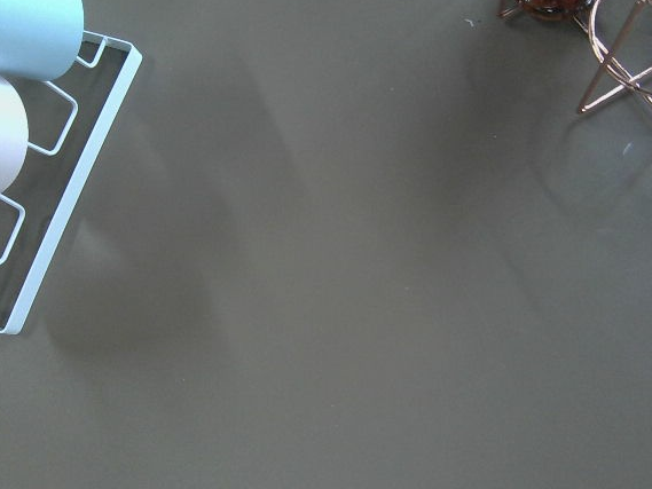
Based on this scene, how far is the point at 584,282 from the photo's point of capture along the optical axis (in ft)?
1.04

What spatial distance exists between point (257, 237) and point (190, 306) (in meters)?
0.06

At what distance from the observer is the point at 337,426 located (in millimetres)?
323

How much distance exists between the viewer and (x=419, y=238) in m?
0.34

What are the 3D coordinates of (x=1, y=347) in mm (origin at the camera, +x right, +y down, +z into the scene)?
(-225, 72, 374)

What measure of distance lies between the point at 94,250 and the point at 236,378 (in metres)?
0.14

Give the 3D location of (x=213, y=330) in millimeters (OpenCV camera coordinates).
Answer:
(-74, 56, 351)

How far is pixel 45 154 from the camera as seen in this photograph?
1.300 ft

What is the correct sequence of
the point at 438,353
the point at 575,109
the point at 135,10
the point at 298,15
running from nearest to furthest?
the point at 438,353, the point at 575,109, the point at 298,15, the point at 135,10

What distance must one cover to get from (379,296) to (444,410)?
79mm

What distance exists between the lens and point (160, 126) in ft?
1.29

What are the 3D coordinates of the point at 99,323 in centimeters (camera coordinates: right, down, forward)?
(-15.4, 5.4, 36.6)

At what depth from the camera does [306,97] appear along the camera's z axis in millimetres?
380

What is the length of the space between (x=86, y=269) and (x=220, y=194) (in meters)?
0.11

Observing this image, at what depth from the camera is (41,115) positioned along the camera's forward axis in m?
0.41

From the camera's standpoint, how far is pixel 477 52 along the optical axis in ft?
1.20

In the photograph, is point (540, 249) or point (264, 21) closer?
point (540, 249)

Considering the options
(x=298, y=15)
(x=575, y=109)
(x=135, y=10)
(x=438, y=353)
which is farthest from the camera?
(x=135, y=10)

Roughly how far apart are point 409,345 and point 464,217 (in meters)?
0.09

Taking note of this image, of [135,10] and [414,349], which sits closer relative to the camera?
[414,349]

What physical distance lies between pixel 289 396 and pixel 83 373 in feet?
0.47

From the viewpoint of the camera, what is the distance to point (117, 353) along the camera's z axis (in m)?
0.36
